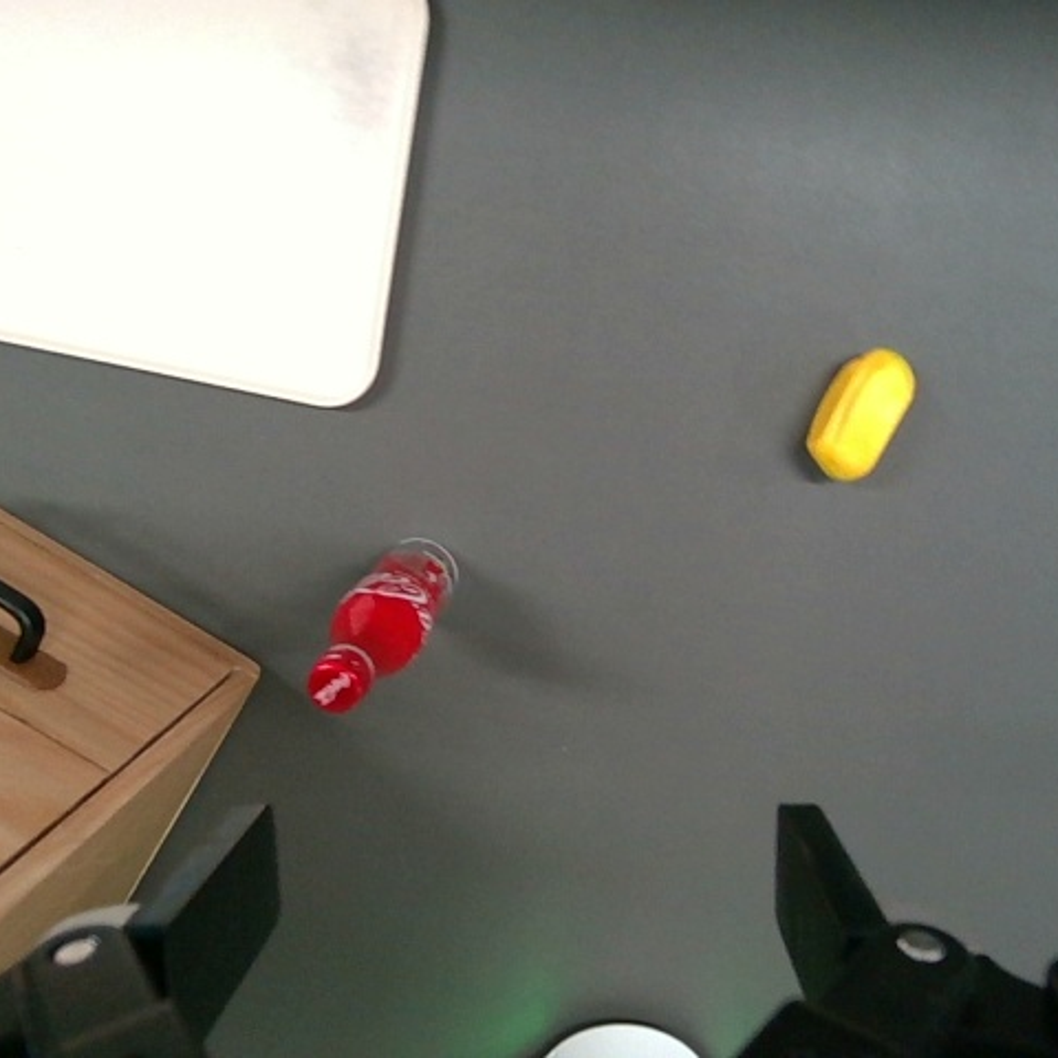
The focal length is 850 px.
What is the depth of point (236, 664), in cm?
58.8
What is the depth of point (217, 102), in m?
0.513
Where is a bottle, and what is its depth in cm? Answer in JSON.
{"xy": [380, 627], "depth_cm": 45.6}
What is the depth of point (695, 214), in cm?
51.9
